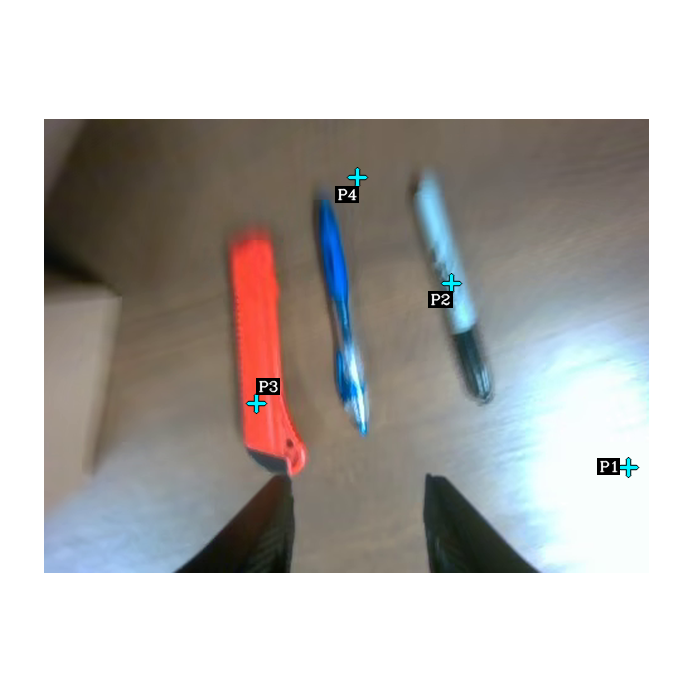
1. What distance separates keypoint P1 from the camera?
Roughly 26.6 centimetres from the viewpoint.
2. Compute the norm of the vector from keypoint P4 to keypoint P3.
Best guess: 14.8 centimetres.
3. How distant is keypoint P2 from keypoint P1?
I get 17.6 centimetres.
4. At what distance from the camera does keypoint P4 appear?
Looks like 23.6 centimetres.
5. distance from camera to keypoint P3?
It's about 25.6 centimetres away.
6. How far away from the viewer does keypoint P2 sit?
It's roughly 23.7 centimetres from the lens.
